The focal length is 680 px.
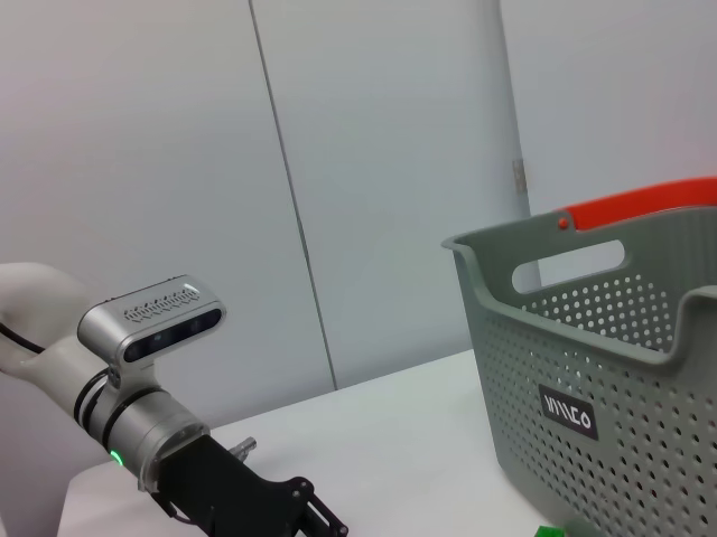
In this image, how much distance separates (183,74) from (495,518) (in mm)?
568

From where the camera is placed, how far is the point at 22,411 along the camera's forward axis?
0.76 m

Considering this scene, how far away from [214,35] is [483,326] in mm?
481

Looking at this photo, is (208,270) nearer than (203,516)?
No

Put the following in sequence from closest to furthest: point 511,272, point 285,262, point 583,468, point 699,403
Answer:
1. point 699,403
2. point 583,468
3. point 511,272
4. point 285,262

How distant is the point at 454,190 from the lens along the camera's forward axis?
878mm

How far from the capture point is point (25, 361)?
52.5 cm

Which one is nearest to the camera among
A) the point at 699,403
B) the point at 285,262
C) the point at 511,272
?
the point at 699,403

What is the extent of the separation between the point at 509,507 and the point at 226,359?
42.1cm

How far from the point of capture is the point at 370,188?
2.786 feet

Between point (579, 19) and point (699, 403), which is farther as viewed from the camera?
point (579, 19)

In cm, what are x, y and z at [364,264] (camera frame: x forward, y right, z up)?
(86.3, -0.1, 0.9)

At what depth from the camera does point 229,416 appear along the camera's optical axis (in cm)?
83.0

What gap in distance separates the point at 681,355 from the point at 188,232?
1.979 ft

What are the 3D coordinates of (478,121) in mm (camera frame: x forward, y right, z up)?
(870, 145, 193)

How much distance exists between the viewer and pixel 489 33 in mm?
852

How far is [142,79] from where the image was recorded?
756 millimetres

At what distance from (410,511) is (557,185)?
45.0 cm

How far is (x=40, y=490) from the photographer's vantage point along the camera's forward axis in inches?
30.50

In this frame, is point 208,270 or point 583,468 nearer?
point 583,468

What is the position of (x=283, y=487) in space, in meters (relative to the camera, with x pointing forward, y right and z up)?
(0.463, -0.055, -0.146)

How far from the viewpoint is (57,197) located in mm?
747

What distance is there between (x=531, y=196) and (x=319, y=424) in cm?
39.3
